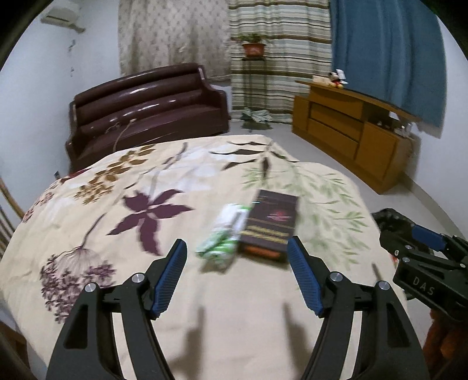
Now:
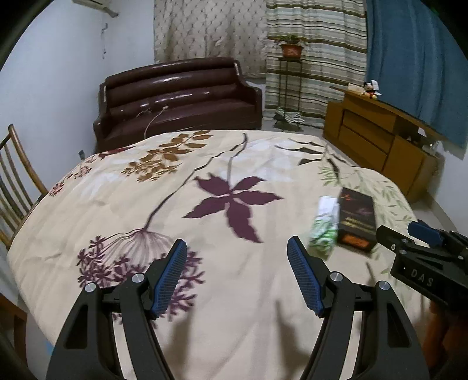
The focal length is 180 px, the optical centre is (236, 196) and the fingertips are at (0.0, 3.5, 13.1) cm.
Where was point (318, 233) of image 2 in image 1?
[205, 246]
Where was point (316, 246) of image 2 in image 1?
[207, 260]
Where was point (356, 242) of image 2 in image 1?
[263, 253]
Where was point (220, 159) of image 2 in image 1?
[148, 175]
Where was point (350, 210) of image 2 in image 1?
[258, 217]
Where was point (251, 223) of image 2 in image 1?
[156, 237]
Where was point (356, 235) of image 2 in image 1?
[259, 246]
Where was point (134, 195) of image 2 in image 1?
[78, 217]
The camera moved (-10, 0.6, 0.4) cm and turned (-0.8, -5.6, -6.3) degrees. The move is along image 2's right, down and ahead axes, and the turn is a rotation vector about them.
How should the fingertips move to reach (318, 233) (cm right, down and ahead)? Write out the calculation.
Same point in image 1: (205, 246)
Lens distortion: too large to triangulate
Depth ≈ 16.5 cm
Right of the camera ≈ 8.2 cm
Down from the camera ≈ 3.7 cm
Offset = (right, down, depth) - fingertips = (8.2, 3.7, 16.5) - (0.0, 3.5, 13.1) = (8.2, 0.2, 3.4) cm
Is that point where the fingertips would close? no
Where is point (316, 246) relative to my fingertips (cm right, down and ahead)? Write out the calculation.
Same point in image 1: (207, 260)
Lens distortion: too large to triangulate
Depth ≈ 17.1 cm
Right of the camera ≈ 8.3 cm
Down from the camera ≈ 5.3 cm
Offset = (right, down, depth) - fingertips = (8.3, 5.3, 17.1) - (0.0, 3.5, 13.1) = (8.3, 1.8, 4.0) cm
Is that point where the fingertips would close? no
